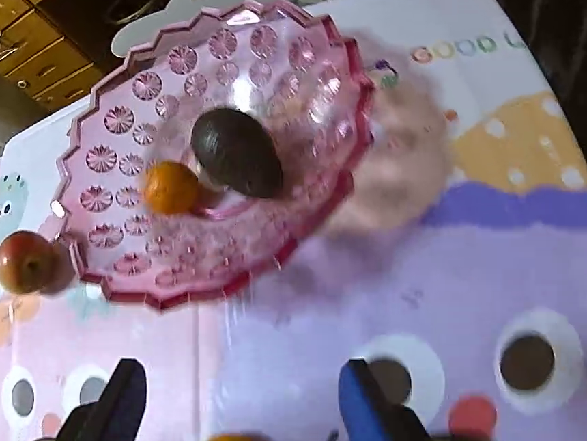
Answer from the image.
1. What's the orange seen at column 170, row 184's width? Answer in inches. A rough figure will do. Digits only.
2
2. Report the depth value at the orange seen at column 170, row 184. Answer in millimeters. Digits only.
336
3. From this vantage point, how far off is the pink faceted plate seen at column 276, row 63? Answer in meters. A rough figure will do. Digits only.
0.34
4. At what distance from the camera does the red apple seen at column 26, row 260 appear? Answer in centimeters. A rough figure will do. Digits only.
38
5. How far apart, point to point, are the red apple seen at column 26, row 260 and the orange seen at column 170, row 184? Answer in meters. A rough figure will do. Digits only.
0.17
